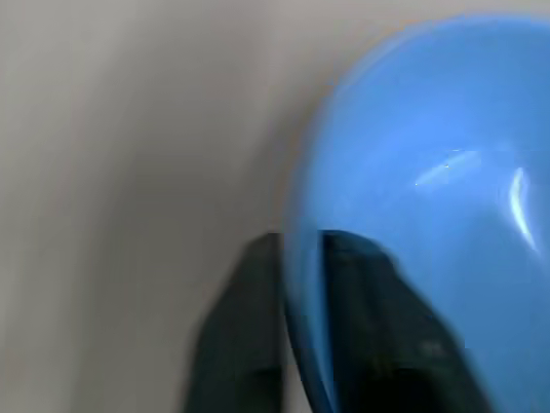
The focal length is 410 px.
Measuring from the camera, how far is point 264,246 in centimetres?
7.9

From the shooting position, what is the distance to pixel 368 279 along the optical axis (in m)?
0.07

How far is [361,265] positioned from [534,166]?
3.62 inches

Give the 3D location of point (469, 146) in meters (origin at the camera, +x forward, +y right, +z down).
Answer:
(0.127, 0.061, -0.019)

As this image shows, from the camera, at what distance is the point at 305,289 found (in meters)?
0.08

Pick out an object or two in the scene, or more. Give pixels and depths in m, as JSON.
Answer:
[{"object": "blue bowl", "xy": [453, 211], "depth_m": 0.127}]

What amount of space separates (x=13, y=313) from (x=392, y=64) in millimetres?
127

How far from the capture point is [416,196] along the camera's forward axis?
0.12 metres

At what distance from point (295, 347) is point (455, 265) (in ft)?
0.24

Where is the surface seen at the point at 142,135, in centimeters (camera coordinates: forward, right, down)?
(14.5, -4.8, -2.6)

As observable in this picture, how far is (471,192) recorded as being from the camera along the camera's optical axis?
129mm

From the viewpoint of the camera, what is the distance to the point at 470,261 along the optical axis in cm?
12.7

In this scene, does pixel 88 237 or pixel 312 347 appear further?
pixel 88 237

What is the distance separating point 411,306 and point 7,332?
116 mm

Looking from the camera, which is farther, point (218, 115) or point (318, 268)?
point (218, 115)

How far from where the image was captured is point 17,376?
11.4cm

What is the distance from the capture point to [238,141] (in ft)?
0.49
